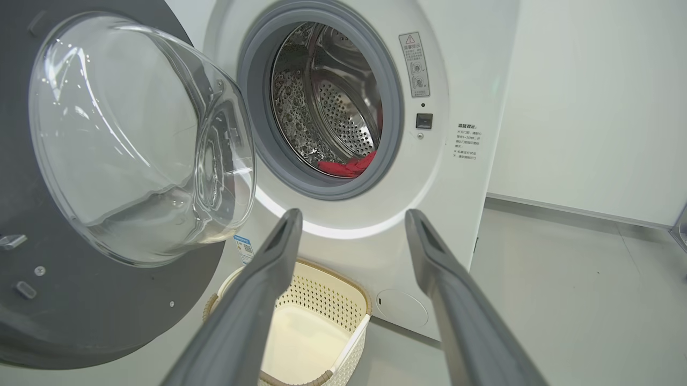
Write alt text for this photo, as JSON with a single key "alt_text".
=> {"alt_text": "Open gripper fingers facing a front-loading washing machine with its door open, red fabric in the drum and a cream basket below"}
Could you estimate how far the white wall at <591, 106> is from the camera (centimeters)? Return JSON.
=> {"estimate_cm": 65.6}
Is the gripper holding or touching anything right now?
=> No, the fingers are open with nothing between them.
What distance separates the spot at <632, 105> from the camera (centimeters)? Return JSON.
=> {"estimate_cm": 61.4}
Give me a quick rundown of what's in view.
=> A white front-loading washing machine stands with its round glass door swung open and some red fabric inside the metal drum. A cream-coloured basket with perforated sides sits on the floor in front of it. Two grey gripper fingers reach in from the bottom, with a pale floor and white wall off to the right.
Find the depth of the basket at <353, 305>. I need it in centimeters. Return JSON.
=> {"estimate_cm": 53.2}
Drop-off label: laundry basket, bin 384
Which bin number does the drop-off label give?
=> The label gives bin 384.
